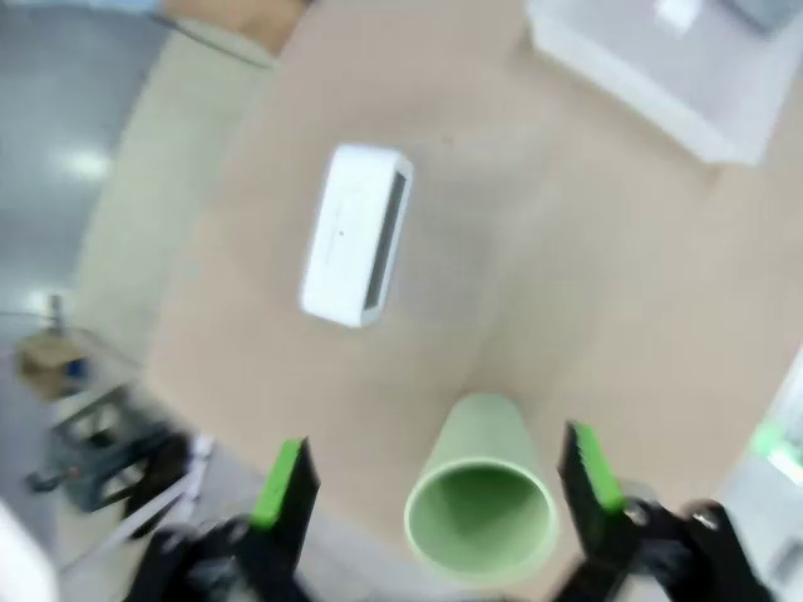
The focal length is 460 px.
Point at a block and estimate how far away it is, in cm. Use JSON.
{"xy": [358, 236], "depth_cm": 32.4}
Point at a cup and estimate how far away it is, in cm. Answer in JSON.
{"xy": [483, 509], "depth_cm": 31.3}
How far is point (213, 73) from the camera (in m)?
1.32
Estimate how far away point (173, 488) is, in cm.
138.4
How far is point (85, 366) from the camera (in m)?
1.56
